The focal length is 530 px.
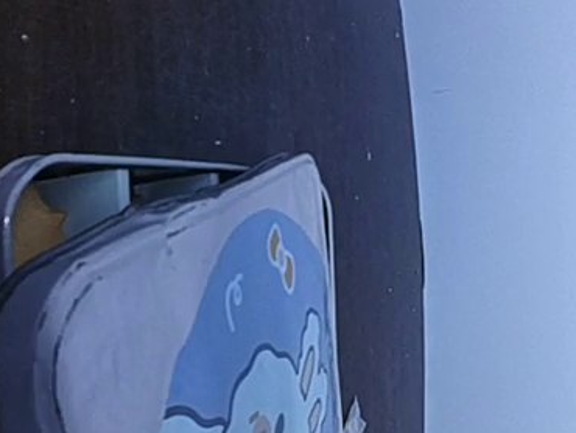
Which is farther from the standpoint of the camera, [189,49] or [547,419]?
[547,419]

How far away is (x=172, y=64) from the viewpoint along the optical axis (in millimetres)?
250

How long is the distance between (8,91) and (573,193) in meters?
0.61

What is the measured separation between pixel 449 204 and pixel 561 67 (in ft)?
0.75

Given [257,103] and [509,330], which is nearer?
[257,103]

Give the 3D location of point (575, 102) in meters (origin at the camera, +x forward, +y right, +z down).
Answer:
(0.575, 0.352, -0.144)

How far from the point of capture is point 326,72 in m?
0.41

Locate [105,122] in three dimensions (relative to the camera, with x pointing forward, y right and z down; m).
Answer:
(0.211, -0.076, -0.040)

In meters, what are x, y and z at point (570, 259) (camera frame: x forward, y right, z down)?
(0.586, 0.348, 0.049)

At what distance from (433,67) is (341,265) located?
0.36m

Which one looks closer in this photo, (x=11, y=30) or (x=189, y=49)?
(x=11, y=30)

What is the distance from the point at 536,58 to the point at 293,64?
0.39 m

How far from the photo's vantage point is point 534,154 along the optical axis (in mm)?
602

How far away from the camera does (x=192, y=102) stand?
0.866ft

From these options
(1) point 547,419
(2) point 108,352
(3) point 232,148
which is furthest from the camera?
(1) point 547,419

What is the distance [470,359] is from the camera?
64.6cm

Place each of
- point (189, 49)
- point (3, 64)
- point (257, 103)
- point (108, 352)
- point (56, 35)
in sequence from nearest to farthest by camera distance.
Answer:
point (108, 352) → point (3, 64) → point (56, 35) → point (189, 49) → point (257, 103)

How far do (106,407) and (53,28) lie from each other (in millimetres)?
166

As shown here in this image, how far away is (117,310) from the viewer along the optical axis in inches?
3.17

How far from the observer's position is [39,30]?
0.18 metres

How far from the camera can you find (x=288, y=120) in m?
0.35

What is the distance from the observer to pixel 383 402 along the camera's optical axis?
500mm
